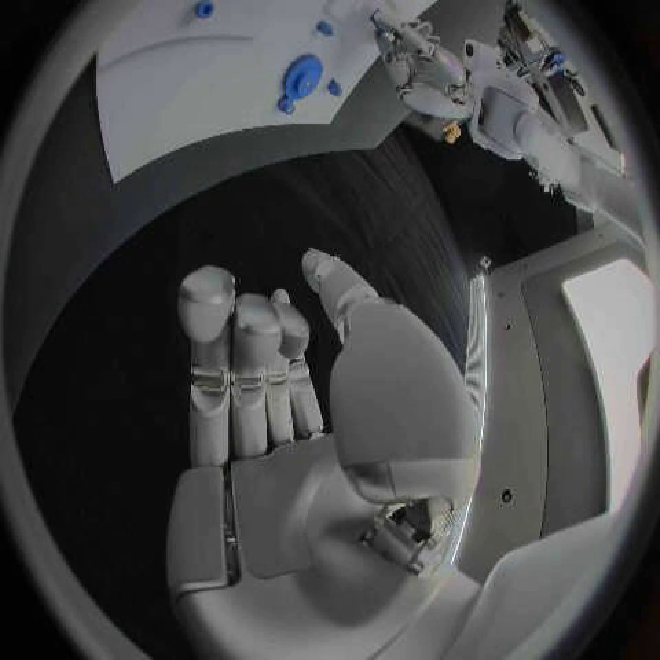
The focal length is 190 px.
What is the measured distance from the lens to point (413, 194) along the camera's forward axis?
58.09 inches

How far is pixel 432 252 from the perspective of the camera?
147.1cm

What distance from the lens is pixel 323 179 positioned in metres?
0.848

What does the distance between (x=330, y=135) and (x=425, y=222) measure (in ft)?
5.176

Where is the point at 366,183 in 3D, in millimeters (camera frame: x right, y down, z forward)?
(276, -767, 1056)

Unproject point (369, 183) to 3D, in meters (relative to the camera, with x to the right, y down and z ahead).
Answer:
(0.300, -0.781, 1.073)

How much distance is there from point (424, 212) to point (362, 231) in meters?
1.103

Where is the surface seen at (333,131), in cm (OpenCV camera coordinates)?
(2.1, -37.7, 34.4)

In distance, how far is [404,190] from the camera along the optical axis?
1379 millimetres

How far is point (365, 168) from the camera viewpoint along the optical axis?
108.3 cm

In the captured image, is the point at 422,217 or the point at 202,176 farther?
the point at 422,217

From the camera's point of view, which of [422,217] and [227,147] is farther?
[422,217]

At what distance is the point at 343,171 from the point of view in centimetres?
94.4

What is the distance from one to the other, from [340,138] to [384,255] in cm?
71.0

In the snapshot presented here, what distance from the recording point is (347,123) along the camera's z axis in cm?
34.3

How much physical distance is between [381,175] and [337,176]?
527 mm

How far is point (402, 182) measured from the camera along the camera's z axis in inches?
54.69

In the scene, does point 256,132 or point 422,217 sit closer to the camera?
point 256,132

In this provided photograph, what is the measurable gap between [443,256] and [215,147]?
2.055 metres

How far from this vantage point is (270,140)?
25.0cm

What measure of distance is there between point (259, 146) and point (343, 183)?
2.711 feet
